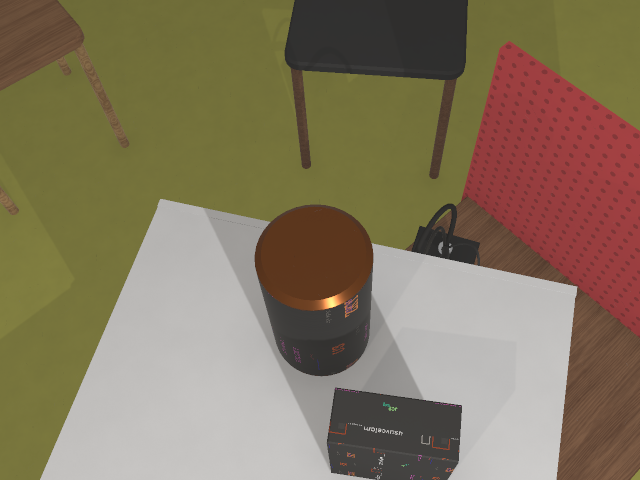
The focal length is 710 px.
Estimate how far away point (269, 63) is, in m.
2.316
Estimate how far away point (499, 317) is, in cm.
49.4
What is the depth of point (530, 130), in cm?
104.1
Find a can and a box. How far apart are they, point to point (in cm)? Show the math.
Can: at (317, 287), depth ≈ 37.7 cm
Box: at (392, 436), depth ≈ 37.3 cm
Difference across the image ≈ 8.8 cm
Depth difference = 37.7 − 37.3 = 0.4 cm
Total distance = √(difference across the image² + depth difference²) = √(8.8² + 0.4²) = 8.8 cm
